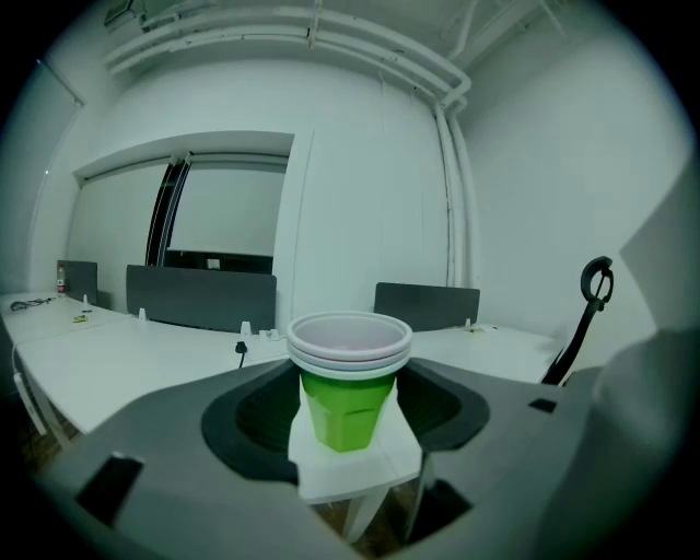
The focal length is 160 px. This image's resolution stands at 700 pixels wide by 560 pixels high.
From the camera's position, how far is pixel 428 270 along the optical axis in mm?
961

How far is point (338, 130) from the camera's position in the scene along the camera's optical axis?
0.778 meters

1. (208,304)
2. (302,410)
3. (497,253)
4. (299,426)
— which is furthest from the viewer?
(497,253)

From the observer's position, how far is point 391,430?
22.3cm

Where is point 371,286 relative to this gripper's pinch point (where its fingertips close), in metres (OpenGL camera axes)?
(0.102, 0.023, -0.730)

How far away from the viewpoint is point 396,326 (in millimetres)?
97

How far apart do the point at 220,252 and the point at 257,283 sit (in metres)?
0.433

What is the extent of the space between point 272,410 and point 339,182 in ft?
3.020

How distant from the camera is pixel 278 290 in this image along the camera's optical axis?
0.680 meters

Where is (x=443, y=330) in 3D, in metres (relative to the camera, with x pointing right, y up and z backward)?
(0.529, -0.288, -0.842)

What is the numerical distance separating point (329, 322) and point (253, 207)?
3.269 ft

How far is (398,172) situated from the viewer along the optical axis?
90.0cm

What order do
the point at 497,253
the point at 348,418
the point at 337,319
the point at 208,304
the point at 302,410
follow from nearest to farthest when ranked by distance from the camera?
1. the point at 348,418
2. the point at 337,319
3. the point at 302,410
4. the point at 208,304
5. the point at 497,253

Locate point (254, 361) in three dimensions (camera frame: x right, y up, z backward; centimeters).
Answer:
(-27.4, -23.4, -40.8)

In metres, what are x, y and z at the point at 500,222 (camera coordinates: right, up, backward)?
(1.064, 0.408, -0.897)

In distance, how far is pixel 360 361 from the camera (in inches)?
2.47

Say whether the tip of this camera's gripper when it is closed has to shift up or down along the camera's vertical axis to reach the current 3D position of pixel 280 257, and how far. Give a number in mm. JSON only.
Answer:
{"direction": "up", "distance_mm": 152}

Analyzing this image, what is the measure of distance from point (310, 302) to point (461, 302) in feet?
2.839

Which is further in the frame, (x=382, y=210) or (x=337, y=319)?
(x=382, y=210)

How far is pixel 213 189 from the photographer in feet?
2.421

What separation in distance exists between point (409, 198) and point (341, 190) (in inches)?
16.93

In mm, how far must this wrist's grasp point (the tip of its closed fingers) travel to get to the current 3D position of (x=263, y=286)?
598

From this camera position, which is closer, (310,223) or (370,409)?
(370,409)

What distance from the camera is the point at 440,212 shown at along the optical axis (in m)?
1.002

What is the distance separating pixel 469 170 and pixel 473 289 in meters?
1.004

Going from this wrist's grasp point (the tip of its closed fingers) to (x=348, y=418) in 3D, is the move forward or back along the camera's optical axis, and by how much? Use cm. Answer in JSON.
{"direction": "back", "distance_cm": 3.6}

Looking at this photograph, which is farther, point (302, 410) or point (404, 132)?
point (404, 132)
